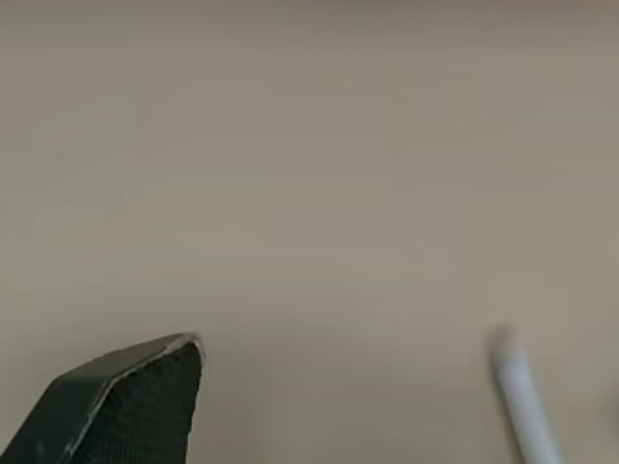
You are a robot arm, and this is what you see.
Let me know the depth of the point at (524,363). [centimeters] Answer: ~21.8 centimetres
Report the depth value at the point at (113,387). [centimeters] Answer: ~7.6 centimetres
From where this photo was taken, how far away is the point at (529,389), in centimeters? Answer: ~21.0 centimetres
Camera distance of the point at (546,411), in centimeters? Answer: ~20.6 centimetres
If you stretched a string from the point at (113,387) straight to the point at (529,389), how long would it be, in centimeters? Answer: ~16.2 centimetres
